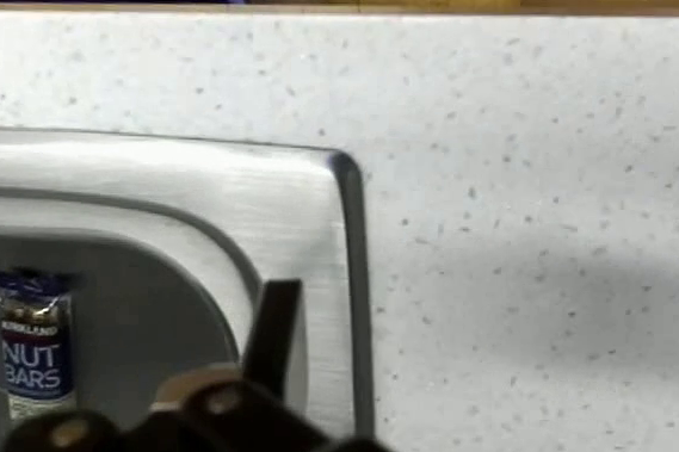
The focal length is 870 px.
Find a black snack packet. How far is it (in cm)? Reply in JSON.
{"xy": [35, 352], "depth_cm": 46.3}
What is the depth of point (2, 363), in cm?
48.4
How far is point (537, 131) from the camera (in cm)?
27.0
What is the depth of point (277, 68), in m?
0.278
